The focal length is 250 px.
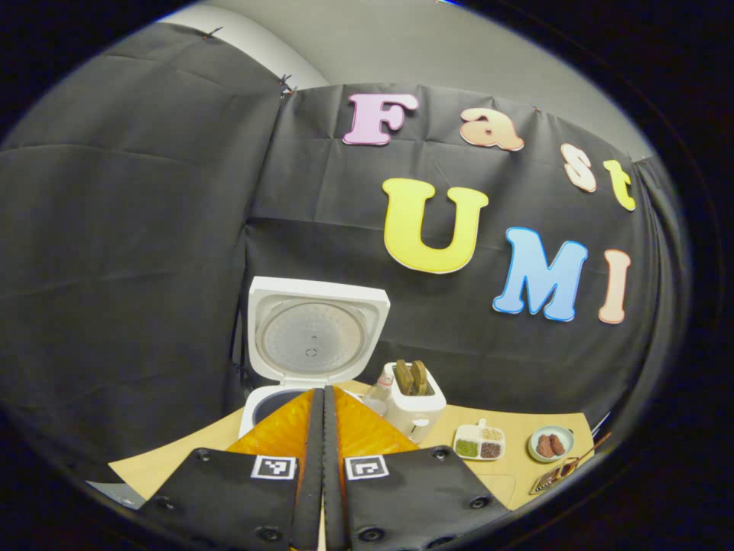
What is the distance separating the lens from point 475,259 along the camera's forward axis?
0.745 meters

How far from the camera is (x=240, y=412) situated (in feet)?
1.621

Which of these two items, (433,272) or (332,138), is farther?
(332,138)

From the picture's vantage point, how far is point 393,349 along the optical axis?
32.85 inches

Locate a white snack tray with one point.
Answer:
(480, 445)

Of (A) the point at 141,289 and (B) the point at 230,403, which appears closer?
(A) the point at 141,289

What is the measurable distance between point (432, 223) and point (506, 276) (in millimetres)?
322

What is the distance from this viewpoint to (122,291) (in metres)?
0.410

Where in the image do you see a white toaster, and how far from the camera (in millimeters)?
(415, 402), 479 millimeters

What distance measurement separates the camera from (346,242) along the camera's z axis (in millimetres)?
833

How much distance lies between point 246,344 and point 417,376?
0.770 meters

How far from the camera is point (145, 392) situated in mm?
453

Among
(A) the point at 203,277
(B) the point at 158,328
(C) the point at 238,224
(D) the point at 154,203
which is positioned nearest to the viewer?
(D) the point at 154,203

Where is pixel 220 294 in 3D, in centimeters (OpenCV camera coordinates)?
(-54.0, 7.9, 78.5)

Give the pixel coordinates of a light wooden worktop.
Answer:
(170, 463)

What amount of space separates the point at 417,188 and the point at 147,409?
128.5 cm

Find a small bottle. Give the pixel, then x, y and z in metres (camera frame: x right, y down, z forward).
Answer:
(375, 393), at (0.031, 0.311, 0.509)

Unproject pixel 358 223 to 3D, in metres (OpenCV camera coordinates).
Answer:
(-0.027, -0.201, 0.822)

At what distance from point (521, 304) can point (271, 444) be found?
860 mm

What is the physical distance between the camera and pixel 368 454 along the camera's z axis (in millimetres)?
68

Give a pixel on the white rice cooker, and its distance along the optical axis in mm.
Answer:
(309, 344), 470 mm

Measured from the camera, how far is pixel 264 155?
0.893 metres
